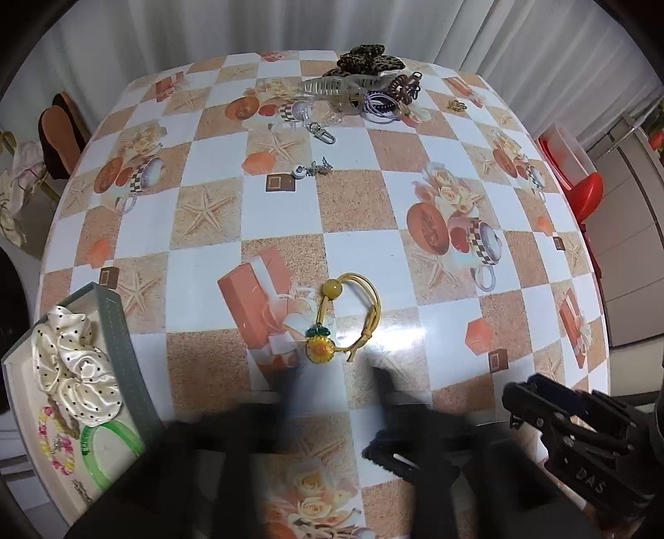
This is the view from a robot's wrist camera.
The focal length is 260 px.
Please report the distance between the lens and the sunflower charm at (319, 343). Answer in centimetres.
16.6 centimetres.
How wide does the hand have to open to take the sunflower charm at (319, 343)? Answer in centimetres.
1.8 centimetres.
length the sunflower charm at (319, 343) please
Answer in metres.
0.028 metres.
